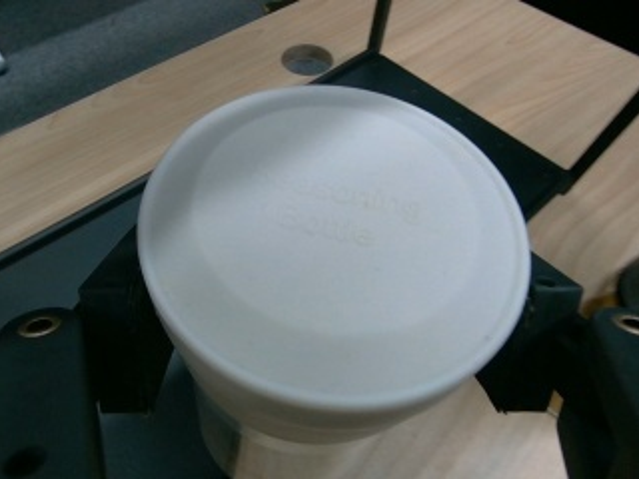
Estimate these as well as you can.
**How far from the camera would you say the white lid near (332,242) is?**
6.9 cm

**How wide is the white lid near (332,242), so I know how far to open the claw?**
6.2 cm

